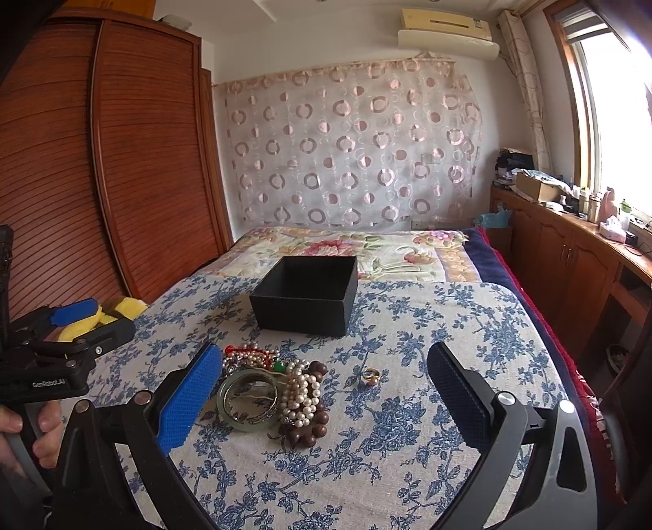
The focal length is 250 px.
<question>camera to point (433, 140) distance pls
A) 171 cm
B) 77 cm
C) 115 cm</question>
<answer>A)</answer>
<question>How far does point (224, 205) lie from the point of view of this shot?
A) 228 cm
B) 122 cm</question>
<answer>A)</answer>
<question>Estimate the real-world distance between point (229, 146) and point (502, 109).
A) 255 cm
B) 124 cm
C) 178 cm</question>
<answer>A)</answer>
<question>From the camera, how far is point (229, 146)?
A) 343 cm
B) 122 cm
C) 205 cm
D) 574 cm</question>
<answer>C)</answer>
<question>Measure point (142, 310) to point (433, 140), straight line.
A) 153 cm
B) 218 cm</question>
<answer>B)</answer>
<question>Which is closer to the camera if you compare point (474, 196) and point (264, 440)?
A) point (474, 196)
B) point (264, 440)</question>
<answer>B)</answer>
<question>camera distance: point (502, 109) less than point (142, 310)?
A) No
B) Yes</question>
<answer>A)</answer>
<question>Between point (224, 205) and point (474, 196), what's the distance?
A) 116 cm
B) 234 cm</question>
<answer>B)</answer>
